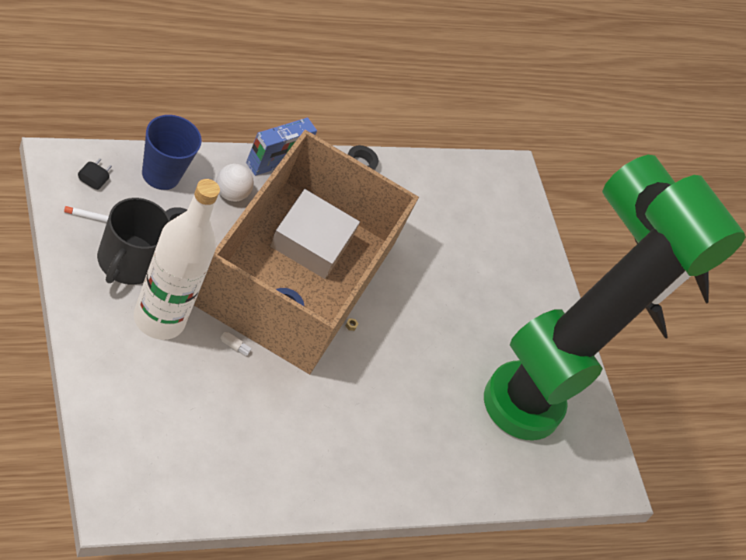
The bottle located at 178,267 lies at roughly 2.4 m from the camera.
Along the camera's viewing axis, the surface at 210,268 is 2.5 m out.
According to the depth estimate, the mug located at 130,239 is 2.6 m from the camera.
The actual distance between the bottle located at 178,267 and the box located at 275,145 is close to 0.4 m.
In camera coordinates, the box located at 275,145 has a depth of 2.7 m.
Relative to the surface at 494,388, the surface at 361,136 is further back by 1.6 m.
